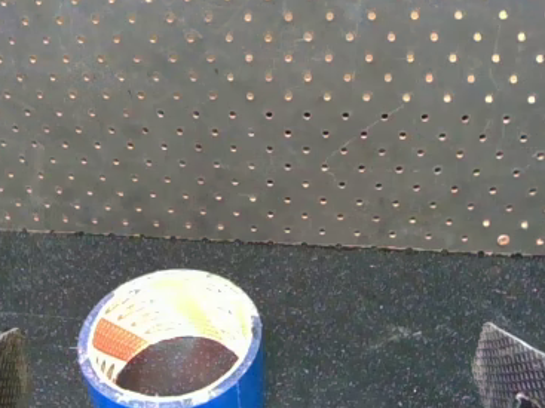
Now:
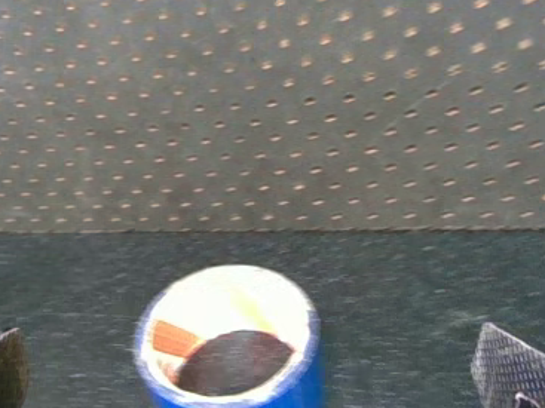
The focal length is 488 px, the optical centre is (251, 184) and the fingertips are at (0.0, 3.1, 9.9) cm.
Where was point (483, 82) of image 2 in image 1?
[431, 110]
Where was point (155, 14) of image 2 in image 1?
[124, 17]
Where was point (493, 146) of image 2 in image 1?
[437, 171]
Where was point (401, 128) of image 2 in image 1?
[354, 148]
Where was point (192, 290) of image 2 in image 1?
[140, 291]
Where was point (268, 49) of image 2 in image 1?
[233, 62]
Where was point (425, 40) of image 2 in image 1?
[381, 67]
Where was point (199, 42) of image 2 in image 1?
[166, 49]
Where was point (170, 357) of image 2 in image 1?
[112, 359]
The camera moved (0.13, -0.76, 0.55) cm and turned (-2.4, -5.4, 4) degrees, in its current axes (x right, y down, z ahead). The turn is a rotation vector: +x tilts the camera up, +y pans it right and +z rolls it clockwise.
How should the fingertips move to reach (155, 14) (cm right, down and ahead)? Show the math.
In image 1: (124, 17)
Lens distortion: small
Corrected for the turn = (124, 17) rotated by (2.4, 5.4, -4) degrees = (159, 5)
Shift in y = 5 − 14 = -9 px, too small to triangulate
Depth ≈ 31.5 cm
Right of the camera = (x − centre x) × depth / focal length = (155 − 251) × 31.5 / 488 = -6.2 cm
Down from the camera = (y − centre y) × depth / focal length = (14 − 184) × 31.5 / 488 = -11.0 cm
From the fingertips = (right, down, depth) − fingertips = (-6.2, -11.0, 31.5) − (0.0, 3.1, 9.9) = (-6.2, -14.1, 21.6) cm
Would the fingertips close on that exact spot? no
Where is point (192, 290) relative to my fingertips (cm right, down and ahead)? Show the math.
In image 1: (140, 291)
Lens distortion: small
Corrected for the turn = (140, 291) rotated by (2.4, 5.4, -4) degrees = (195, 274)
Shift in y = 274 − 290 = -16 px
Pixels from centre = 274 − 184 = 90 px
Depth = (focal length × move down − pixels from centre × move ahead) / shift = (488 × (-0.76) − 90 × 0.55) / (-16) = (-370.88 − 49.5) / (-16) = -420.38 / (-16) = 26.3 cm
Right of the camera = (x − centre x) × depth / focal length = (192 − 251) × 26.3 / 488 = -3.2 cm
Down from the camera = (y − centre y) × depth / focal length = (290 − 184) × 26.3 / 488 = 5.7 cm
From the fingertips = (right, down, depth) − fingertips = (-3.2, 5.7, 26.3) − (0.0, 3.1, 9.9) = (-3.2, 2.6, 16.4) cm
Would the fingertips close on that exact spot? no
